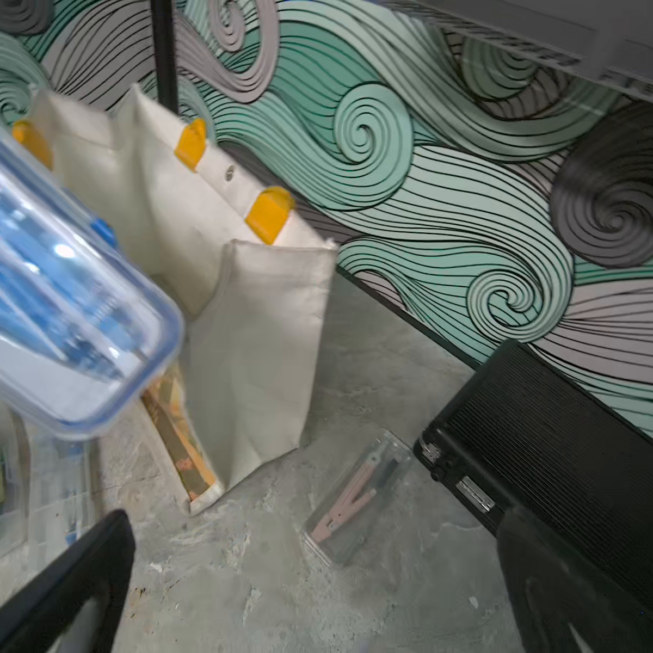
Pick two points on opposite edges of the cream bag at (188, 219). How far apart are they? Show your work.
True size ≈ 37.7 cm
Opposite edges: (131, 89), (289, 451)
Size in the image = √((289 - 131)² + (451 - 89)²) = 395 px
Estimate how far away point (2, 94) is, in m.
0.564
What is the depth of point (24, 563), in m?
0.284
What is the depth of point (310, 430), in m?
0.412
